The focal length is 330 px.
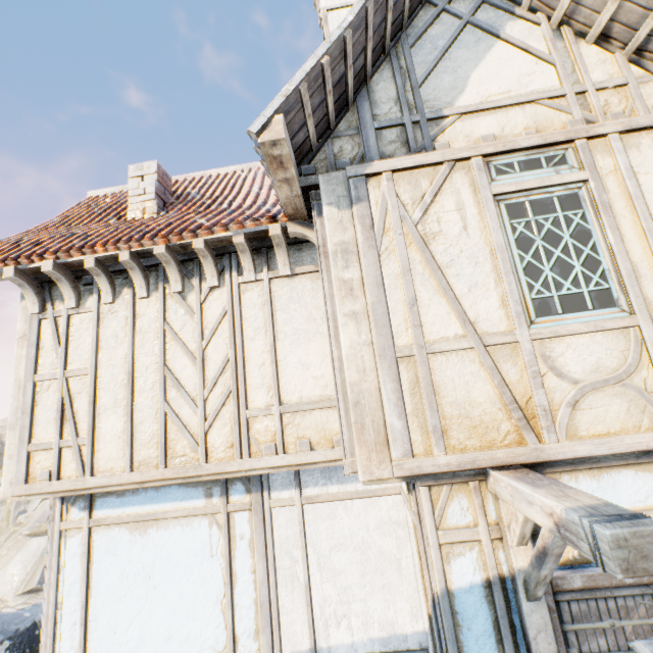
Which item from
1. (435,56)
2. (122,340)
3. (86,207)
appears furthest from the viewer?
(86,207)

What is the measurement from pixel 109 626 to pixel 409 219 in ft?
20.5

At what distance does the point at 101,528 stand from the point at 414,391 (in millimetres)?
4806

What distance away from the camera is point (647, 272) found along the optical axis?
2.90 m

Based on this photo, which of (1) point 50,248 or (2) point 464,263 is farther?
(1) point 50,248

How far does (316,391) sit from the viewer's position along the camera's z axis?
13.4 ft

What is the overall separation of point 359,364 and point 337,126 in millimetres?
2800

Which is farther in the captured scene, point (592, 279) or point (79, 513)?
point (79, 513)

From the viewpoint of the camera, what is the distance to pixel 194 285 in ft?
14.9

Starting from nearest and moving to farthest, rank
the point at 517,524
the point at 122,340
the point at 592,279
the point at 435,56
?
the point at 517,524 → the point at 592,279 → the point at 435,56 → the point at 122,340

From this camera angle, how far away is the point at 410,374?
2.90 meters

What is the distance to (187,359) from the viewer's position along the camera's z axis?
4352 millimetres

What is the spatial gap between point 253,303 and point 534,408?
11.1ft

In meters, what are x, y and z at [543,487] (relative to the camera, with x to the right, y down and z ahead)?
(1.40, 1.04, 2.11)

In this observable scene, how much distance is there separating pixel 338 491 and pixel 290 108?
4.45 meters

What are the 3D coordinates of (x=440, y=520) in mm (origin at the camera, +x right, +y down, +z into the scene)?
(977, 1670, 2805)

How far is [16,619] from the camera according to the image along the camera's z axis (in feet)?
22.3

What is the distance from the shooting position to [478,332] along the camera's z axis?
293 cm

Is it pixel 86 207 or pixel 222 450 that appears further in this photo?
pixel 86 207

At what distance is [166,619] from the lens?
4.22 m

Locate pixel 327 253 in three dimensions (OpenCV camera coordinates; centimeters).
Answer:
(1, -78, 351)

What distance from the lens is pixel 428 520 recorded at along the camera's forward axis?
2.78m

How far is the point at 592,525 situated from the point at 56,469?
543 centimetres
